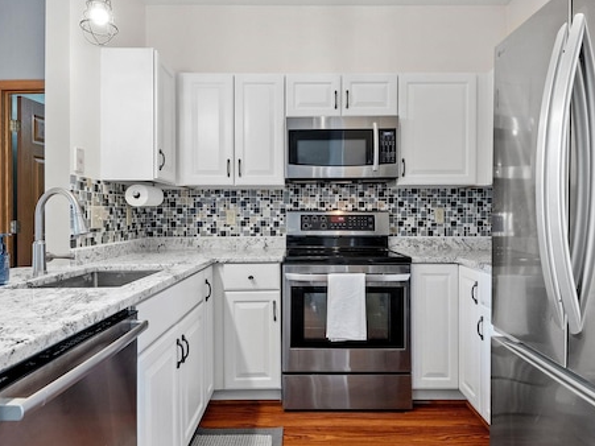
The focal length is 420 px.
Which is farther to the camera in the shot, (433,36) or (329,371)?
(433,36)

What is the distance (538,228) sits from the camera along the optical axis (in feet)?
3.13

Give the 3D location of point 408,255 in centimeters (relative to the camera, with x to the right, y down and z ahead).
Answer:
(70, 20, 263)

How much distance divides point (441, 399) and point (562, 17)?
2.24 metres

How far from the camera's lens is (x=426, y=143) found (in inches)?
106

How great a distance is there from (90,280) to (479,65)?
289cm

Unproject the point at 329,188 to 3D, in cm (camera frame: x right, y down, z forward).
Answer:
(23, -25, 299)

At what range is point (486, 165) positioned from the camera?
2668mm

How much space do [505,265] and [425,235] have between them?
1.81 m

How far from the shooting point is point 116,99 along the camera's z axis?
2321mm

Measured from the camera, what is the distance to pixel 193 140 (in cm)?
270

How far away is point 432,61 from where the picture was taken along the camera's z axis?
2.99 m

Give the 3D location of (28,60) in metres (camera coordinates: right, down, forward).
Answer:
(-1.88, -1.14, 2.88)

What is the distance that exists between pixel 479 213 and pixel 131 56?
2498mm

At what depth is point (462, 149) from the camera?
106 inches

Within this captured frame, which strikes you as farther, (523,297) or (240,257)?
(240,257)

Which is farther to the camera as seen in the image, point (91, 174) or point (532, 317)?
point (91, 174)

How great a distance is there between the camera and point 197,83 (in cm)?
268

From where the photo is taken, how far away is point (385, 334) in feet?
8.05

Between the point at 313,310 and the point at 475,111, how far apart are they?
5.38ft

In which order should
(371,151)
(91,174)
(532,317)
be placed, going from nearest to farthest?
(532,317)
(91,174)
(371,151)

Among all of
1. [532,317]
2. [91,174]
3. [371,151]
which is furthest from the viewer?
[371,151]

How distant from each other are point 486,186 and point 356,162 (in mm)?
892
